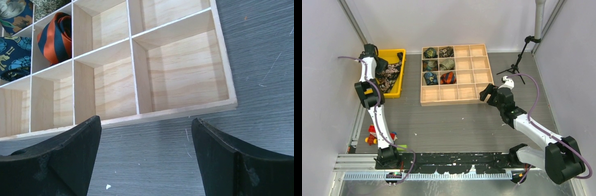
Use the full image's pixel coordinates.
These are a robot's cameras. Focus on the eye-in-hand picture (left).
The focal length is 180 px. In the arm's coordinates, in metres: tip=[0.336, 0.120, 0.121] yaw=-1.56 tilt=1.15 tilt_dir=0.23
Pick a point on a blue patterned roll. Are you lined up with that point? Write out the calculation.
Blue patterned roll: pixel (11, 57)
Where the gripper would land, going straight down: (180, 128)
Gap right in the picture: about -0.299 m
Gap up in the picture: about 0.138 m
Picture right, in the arm's axes = (cos(yaw), sin(yaw)) = (cos(-1.56), sin(-1.56)) = (0.011, -1.000)
Picture up, in the arm's axes = (-sin(yaw), cos(yaw)) = (1.000, 0.011)
Move = gap right * picture right + gap up * picture up = -0.299 * (0.011, -1.000) + 0.138 * (1.000, 0.011) = (0.135, 0.301) m
New position = tip + move = (0.336, 0.120) + (0.135, 0.301) = (0.471, 0.421) m
Distance to move = sqrt(0.135^2 + 0.301^2) = 0.330 m
Lined up (within 0.02 m)? 0.330 >= 0.02, so no
